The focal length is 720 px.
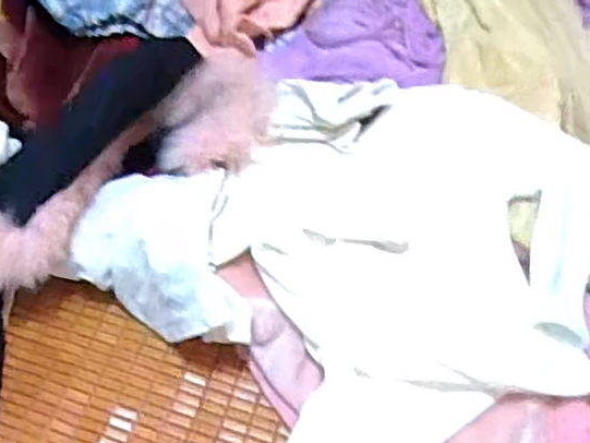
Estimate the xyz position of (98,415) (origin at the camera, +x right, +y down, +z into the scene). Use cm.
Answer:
(-23.8, 23.5, 83.8)

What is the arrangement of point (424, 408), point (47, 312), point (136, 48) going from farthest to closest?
point (136, 48), point (47, 312), point (424, 408)

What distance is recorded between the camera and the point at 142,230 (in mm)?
839

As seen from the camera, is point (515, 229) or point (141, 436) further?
point (515, 229)

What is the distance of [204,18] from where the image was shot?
1089mm

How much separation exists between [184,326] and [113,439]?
161 millimetres

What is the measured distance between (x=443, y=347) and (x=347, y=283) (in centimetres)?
13.2

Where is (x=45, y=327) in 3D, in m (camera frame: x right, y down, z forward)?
(-0.325, 0.139, 0.894)

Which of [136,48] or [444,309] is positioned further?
[136,48]

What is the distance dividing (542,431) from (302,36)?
652mm

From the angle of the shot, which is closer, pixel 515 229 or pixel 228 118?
pixel 228 118

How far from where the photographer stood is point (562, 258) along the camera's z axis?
93.8cm

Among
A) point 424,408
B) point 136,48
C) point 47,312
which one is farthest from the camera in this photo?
point 136,48

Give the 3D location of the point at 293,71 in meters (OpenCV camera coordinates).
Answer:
(-0.006, -0.230, 1.123)

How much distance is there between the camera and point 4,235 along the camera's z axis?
84.5 centimetres

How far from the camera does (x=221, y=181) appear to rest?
908mm

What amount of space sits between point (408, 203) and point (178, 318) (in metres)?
0.344

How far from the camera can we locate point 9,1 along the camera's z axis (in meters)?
1.062

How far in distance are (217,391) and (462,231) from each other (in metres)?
0.369

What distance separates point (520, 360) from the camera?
0.864 meters

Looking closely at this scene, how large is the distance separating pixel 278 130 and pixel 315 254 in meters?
0.197

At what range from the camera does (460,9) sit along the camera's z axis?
45.09 inches

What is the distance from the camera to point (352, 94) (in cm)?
99.3
